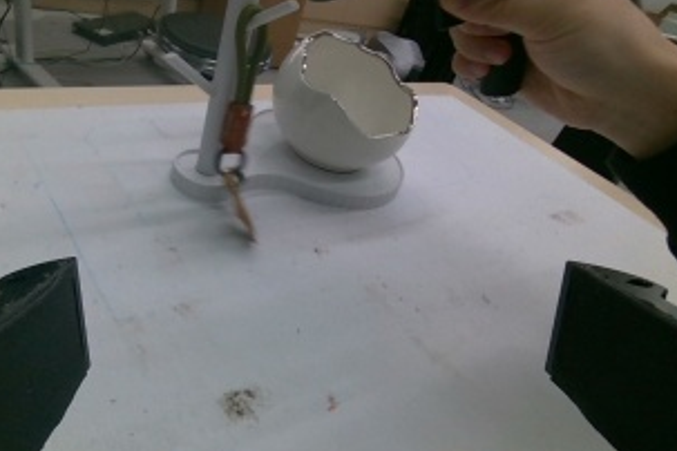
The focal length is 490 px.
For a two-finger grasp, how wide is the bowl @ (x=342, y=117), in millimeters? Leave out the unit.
128
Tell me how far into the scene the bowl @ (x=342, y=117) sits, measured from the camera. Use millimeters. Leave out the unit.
404
